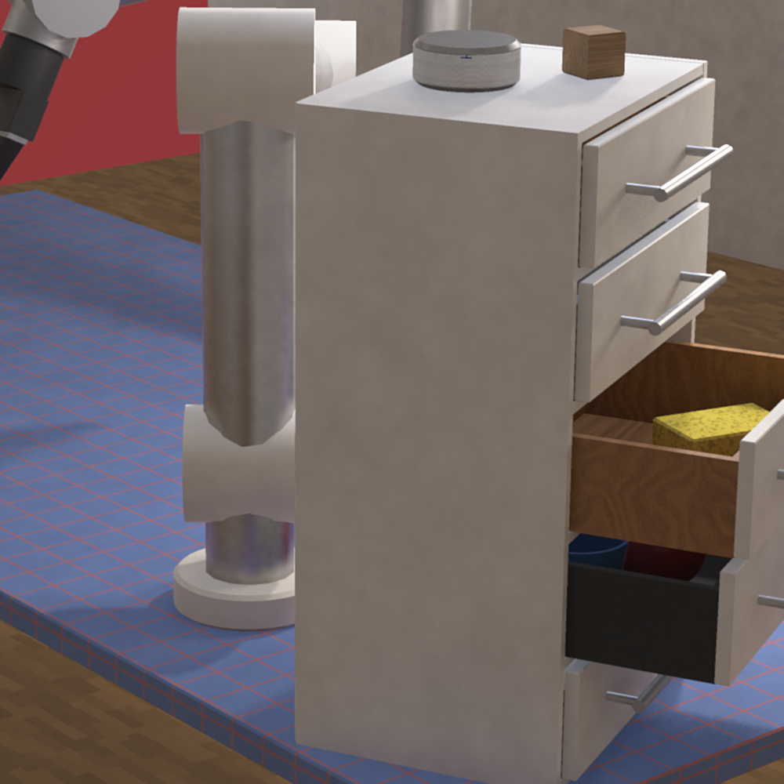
what is distance between the point at (581, 719) and the cube at (593, 52)
(Unit: m) Digits only.
0.53
what depth is the point at (581, 719) at
(Unit: m) Digits only.
2.17
At what distance from the camera does the point at (430, 578) appear? (Unit: m) Digits only.
2.16
